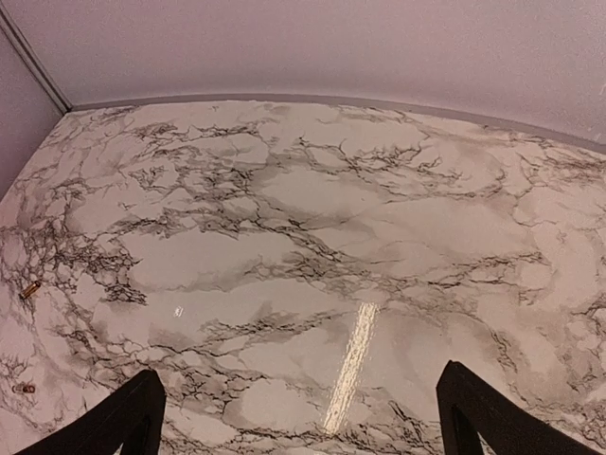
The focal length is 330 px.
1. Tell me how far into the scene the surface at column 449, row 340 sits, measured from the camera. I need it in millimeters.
Roughly 239 millimeters.
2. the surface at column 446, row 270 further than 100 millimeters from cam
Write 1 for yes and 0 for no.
1
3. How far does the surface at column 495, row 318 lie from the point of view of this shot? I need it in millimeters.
Somewhere near 238 millimeters.
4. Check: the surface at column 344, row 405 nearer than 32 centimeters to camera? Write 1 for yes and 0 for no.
1
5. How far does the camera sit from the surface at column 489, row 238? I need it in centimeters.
It's roughly 27.8 centimeters from the lens.
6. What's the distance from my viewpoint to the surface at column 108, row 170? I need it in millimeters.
It's roughly 454 millimeters from the lens.
